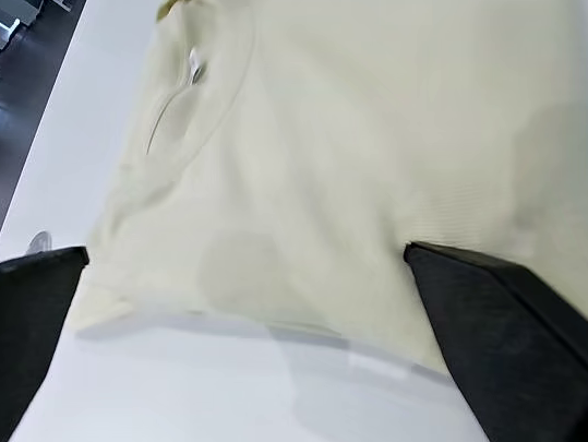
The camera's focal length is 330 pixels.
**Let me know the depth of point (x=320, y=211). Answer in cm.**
11.8 cm

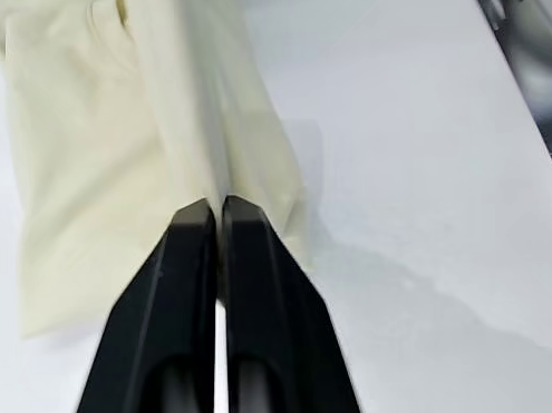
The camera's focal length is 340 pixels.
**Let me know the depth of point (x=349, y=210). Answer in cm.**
19.4 cm

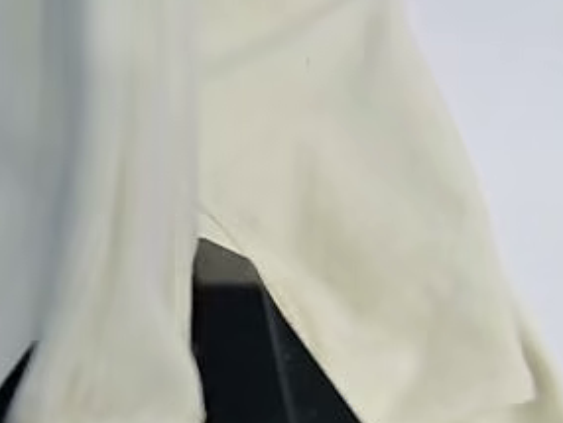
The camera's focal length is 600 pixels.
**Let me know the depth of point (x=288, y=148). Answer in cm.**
17.9 cm

